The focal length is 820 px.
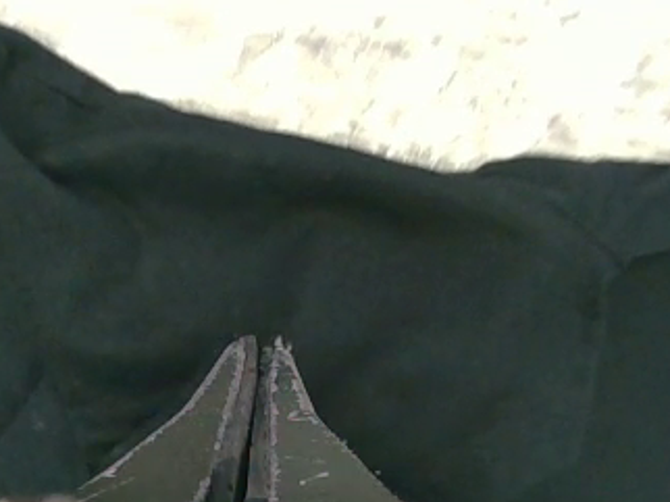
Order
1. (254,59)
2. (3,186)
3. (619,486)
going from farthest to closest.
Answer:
1. (619,486)
2. (254,59)
3. (3,186)

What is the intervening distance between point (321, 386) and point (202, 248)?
0.181ft

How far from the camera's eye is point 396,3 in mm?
277

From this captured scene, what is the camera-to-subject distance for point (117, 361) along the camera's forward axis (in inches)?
9.09

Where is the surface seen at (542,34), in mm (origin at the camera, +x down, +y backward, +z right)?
(-77, -293, 73)

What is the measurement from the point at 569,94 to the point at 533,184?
0.04m

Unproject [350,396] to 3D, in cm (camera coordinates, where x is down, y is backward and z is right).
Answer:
(4.5, -24.9, 0.5)

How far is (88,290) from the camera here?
0.23 meters

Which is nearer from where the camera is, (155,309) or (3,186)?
(3,186)

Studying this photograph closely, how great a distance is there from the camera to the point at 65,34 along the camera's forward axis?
0.24 meters

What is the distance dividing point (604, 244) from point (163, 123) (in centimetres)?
14.5

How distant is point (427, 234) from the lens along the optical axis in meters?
0.26

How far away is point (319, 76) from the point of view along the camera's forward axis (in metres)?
0.27

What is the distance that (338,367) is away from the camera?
0.25m

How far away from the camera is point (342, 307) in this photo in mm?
253

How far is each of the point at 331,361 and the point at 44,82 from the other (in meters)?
0.12

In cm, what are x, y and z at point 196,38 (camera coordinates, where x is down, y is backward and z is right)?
(-6.7, -25.6, -4.4)

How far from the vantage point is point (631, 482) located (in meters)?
0.29

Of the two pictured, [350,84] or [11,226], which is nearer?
[11,226]

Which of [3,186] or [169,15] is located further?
[169,15]

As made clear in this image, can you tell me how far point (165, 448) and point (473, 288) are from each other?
177mm

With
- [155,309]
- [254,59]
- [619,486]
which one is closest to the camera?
[155,309]
